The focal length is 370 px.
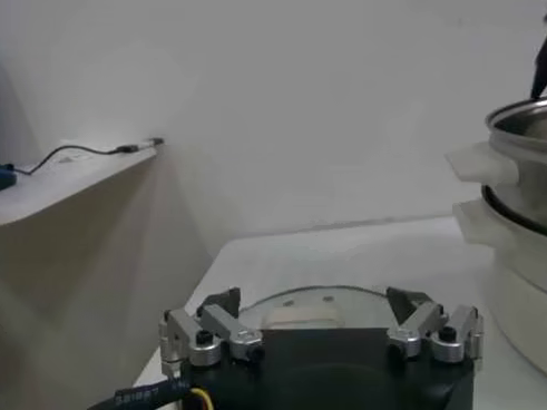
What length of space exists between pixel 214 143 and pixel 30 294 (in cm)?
60.3

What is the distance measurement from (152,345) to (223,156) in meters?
0.504

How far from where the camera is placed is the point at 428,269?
0.507 m

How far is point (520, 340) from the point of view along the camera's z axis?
321 mm

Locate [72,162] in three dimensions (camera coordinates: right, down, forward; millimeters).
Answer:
(-355, -76, 669)

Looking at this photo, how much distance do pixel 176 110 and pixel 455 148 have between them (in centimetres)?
49.9

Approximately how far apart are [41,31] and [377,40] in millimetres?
588

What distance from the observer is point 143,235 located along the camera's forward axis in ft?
2.560

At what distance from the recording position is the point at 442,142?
2.007ft

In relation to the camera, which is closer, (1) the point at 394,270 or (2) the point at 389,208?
(1) the point at 394,270

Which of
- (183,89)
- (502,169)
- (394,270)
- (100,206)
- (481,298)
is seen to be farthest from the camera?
(100,206)

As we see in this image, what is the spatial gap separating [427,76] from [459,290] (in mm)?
345

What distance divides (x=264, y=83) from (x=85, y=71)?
33.3 centimetres

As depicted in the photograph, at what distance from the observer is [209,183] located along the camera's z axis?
0.715m

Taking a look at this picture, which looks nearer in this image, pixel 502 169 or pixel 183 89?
pixel 502 169

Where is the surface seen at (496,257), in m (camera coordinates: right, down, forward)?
(0.221, 0.052, 0.348)

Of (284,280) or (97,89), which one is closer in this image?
(284,280)

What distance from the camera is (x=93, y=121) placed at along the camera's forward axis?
715mm

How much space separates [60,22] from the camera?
0.663 metres

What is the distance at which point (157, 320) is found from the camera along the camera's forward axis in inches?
33.51

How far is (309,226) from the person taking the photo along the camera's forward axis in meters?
0.709

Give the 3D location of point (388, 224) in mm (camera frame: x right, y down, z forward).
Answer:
(212, 36, 662)

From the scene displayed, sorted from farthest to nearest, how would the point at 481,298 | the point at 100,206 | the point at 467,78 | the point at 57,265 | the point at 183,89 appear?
the point at 57,265 → the point at 100,206 → the point at 183,89 → the point at 467,78 → the point at 481,298
